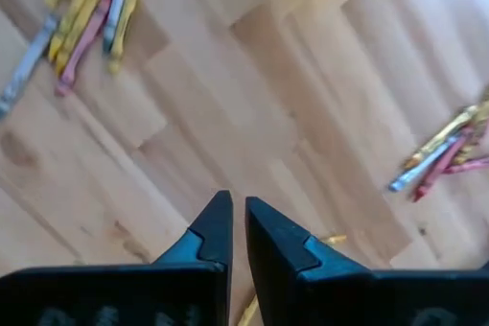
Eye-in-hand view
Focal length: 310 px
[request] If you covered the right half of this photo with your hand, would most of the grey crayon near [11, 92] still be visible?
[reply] yes
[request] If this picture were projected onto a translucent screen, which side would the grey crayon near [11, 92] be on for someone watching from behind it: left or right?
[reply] right
